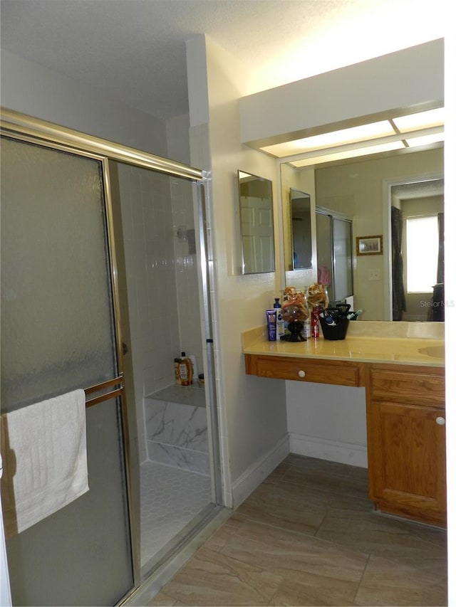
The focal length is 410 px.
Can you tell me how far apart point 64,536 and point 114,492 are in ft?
0.74

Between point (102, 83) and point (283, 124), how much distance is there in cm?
114

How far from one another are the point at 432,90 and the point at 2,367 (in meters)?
2.06

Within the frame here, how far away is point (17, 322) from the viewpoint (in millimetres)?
1247

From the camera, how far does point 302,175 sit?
2680mm

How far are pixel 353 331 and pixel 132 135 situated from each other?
1985 millimetres

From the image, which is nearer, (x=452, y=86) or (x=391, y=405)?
(x=452, y=86)

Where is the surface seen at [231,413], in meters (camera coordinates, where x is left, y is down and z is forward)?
(-0.02, 0.60, 2.22)

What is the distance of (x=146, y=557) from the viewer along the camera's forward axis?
1880 mm

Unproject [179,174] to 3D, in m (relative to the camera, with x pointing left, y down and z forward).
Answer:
(0.22, -0.60, 1.90)

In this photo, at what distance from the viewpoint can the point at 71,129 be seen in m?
1.34

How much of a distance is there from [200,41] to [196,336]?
6.36 feet

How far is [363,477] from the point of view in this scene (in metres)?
2.46

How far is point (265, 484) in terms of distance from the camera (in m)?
2.44

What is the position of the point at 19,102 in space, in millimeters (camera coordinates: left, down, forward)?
(1083, -1044, 2135)

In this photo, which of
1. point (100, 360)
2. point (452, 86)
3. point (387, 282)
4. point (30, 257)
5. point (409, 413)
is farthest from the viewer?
point (387, 282)

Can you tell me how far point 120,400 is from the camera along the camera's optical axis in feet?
5.22

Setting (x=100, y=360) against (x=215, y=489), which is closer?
(x=100, y=360)

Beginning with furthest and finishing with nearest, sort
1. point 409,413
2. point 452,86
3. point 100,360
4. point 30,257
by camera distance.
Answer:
point 409,413 → point 100,360 → point 30,257 → point 452,86

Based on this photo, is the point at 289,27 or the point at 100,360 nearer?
the point at 100,360

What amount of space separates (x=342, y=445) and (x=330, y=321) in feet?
2.80

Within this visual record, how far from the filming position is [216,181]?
2100 millimetres

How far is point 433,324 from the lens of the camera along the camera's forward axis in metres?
2.29
